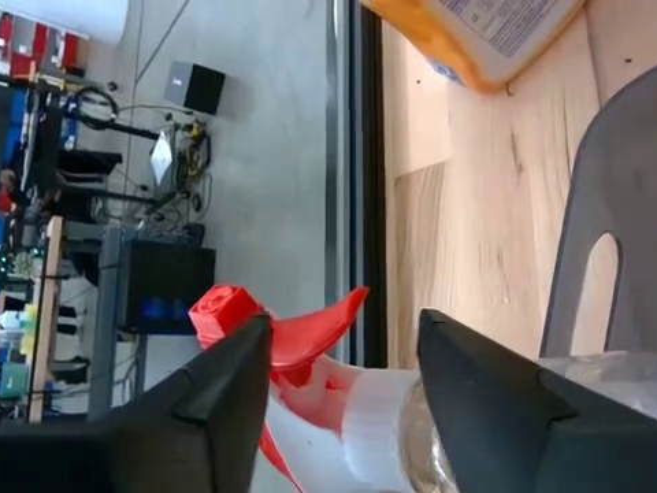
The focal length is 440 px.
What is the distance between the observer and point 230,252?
2525 mm

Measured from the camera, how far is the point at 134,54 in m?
4.75

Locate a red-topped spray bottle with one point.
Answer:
(316, 377)

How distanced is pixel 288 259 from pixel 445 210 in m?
1.80

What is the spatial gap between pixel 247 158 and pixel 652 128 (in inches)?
95.80

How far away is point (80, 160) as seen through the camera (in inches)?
141.24

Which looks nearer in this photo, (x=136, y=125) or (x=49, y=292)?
(x=49, y=292)

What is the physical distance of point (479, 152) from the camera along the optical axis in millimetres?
241

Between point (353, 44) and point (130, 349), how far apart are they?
2.94 meters

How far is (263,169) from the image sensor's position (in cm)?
231.6

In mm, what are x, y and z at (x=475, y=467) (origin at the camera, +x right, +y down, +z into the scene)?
(26, 39, 78)

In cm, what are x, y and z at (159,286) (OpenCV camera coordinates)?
(-94.3, 22.4, 241.9)

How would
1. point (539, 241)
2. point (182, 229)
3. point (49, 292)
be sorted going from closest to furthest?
point (539, 241)
point (49, 292)
point (182, 229)

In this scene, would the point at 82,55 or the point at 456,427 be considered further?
the point at 82,55

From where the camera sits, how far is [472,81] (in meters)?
0.23

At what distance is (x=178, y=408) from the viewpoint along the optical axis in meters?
0.06

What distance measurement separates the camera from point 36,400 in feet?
7.37
